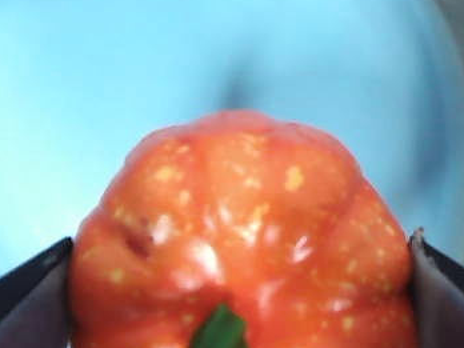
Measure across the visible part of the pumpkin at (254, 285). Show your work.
True size ≈ 6.5 cm
Edge pixels: (71, 285), (407, 285)
Size in pixels = 407 − 71 = 336 px
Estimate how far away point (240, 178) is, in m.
0.109
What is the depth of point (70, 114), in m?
0.221
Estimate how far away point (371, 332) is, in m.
0.109
